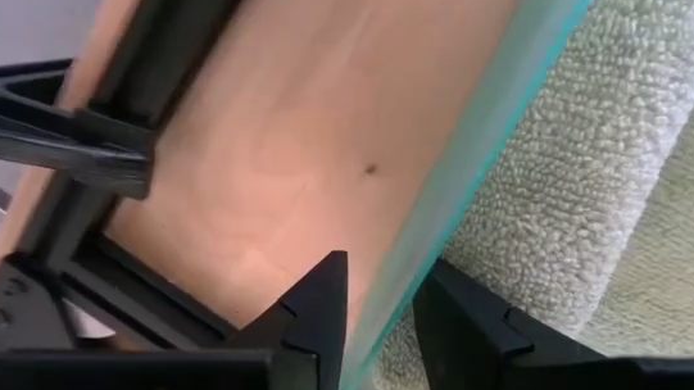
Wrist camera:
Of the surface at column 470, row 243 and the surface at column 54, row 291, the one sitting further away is the surface at column 54, row 291.
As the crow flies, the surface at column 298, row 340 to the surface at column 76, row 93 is 12.5 centimetres.
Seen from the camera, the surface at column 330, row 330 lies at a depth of 6.9 centimetres.
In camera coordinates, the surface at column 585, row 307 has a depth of 10.7 centimetres.
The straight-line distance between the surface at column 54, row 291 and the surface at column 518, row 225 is 17.0 centimetres.
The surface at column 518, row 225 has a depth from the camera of 11.0 centimetres.
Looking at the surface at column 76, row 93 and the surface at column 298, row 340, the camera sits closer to the surface at column 298, row 340.
